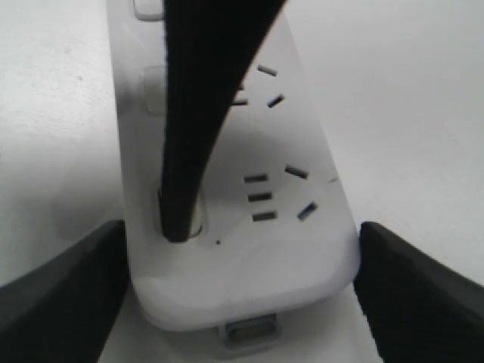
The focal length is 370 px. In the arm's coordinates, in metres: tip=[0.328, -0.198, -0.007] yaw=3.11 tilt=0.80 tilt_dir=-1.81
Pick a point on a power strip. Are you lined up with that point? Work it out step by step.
Power strip: pixel (249, 265)
Spot straight below the gripper: (245, 263)
Error right in the picture ≈ -0.002 m
Error up in the picture ≈ -0.003 m
Picture right, in the arm's axes = (cos(yaw), sin(yaw)) = (cos(3.11), sin(3.11)) = (-1.000, 0.032)
Picture up, in the arm's axes = (-sin(yaw), cos(yaw)) = (-0.032, -1.000)
Move = error right * picture right + error up * picture up = -0.002 * (-1.000, 0.032) + (-0.003) * (-0.032, -1.000) = (0.002, 0.003) m
Goal = tip + move = (0.328, -0.198) + (0.002, 0.003) = (0.330, -0.195) m
Length of the move = sqrt(0.002^2 + 0.003^2) = 0.004 m
Lined up (within 0.02 m)? 0.004 < 0.02, so yes
